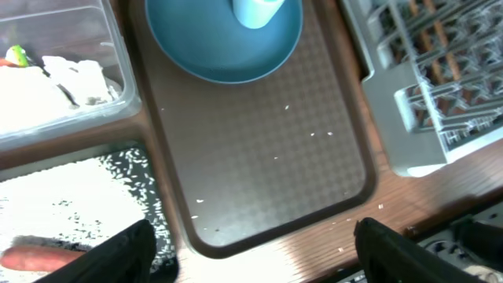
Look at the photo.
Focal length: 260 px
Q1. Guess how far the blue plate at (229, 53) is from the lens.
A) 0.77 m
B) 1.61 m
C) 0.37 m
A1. C)

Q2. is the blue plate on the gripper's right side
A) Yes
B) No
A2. B)

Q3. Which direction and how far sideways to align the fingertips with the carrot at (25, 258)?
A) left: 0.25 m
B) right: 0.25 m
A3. A)

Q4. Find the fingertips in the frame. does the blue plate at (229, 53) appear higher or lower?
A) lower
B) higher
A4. B)

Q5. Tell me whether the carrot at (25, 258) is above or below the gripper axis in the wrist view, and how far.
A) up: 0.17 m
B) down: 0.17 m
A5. B)

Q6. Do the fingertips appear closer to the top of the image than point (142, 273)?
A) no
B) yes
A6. B)

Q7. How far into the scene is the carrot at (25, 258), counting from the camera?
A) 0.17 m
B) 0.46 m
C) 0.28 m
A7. C)

